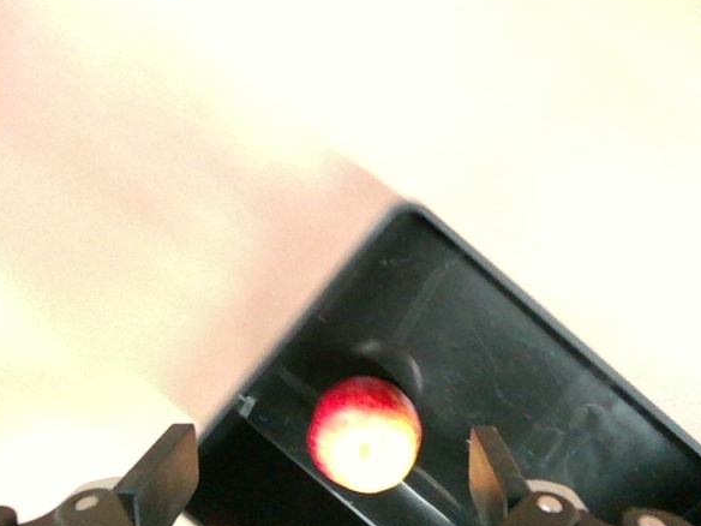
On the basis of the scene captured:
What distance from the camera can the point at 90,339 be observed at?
1.301 ft

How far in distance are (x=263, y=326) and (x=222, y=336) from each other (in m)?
0.037

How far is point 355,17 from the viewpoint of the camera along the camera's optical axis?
0.312 metres

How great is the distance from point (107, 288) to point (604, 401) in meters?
0.393

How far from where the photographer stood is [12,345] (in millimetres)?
413

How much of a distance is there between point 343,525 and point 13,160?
394mm

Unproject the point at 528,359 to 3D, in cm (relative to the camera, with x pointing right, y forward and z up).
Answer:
(12.8, 32.8, -6.9)

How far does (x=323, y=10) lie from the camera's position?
315 mm

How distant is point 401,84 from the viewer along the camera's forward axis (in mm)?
314

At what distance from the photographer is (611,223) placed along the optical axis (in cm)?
30.3

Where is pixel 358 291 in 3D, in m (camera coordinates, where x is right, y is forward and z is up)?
(0.006, 0.343, -0.021)

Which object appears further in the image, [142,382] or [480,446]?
[142,382]

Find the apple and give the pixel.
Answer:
[364,434]

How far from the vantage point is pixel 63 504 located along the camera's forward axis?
0.105 metres

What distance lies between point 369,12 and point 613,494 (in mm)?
385

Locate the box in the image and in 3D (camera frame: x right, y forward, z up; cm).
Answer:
[551,389], at (14.5, 32.8, -9.1)

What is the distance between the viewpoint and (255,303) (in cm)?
36.1

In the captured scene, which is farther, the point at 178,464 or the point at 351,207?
the point at 351,207

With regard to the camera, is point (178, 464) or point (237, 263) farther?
point (237, 263)
